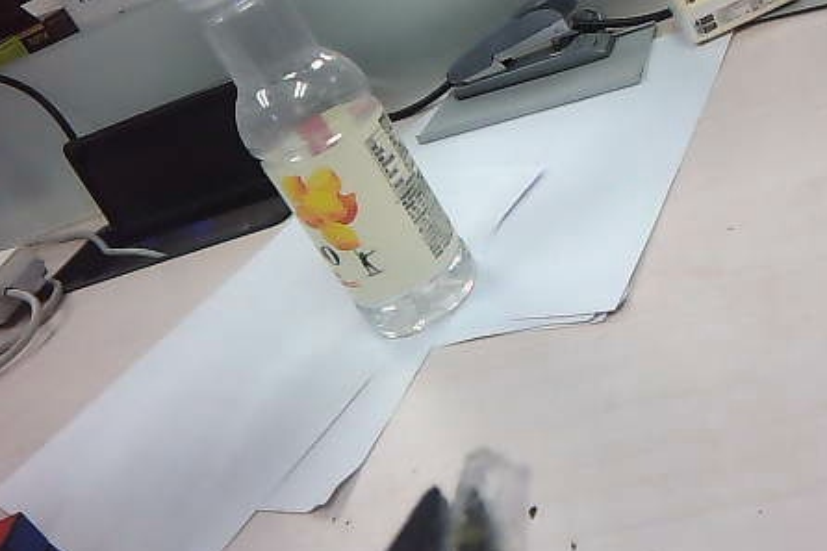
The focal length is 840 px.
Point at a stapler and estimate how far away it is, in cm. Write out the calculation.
Location: (538, 45)
Opposite edges: (516, 14), (537, 77)
Span in the image = sqrt((537 - 516)^2 + (77 - 14)^2) = 66 px
Actual span: about 5.0 cm
Depth = focal length * actual span / span in the image = 840 * 5.0 / 66 = 63.6 cm
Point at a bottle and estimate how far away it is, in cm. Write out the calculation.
Location: (310, 119)
Opposite edges: (266, 169), (375, 99)
Span in the image = sqrt((375 - 266)^2 + (169 - 99)^2) = 130 px
Actual span: about 5.9 cm
Depth = focal length * actual span / span in the image = 840 * 5.9 / 130 = 38.1 cm
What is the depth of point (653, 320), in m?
0.36
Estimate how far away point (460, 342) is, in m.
0.41
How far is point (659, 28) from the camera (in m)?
0.63
